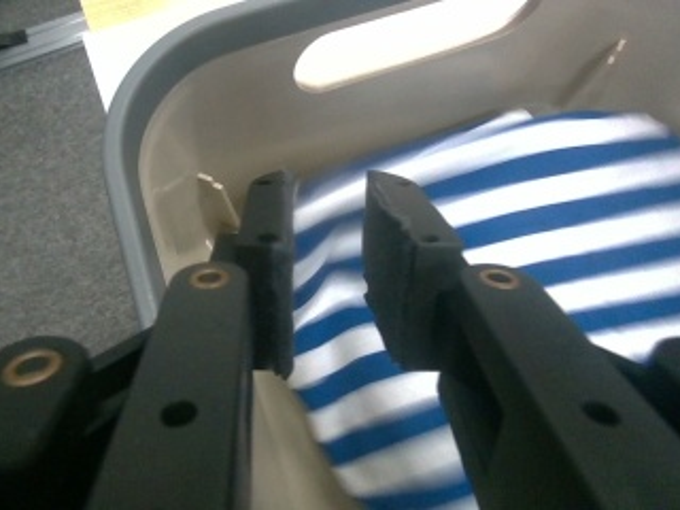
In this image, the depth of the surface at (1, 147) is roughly 94.9 cm.
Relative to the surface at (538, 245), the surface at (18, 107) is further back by 81.0 cm.
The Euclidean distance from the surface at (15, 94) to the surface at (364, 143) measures 115.4 cm.
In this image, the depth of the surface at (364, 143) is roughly 18.1 cm.
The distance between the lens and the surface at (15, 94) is 99.0 cm.
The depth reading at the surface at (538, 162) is 17.6 cm.
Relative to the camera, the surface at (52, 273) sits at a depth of 87.6 cm.
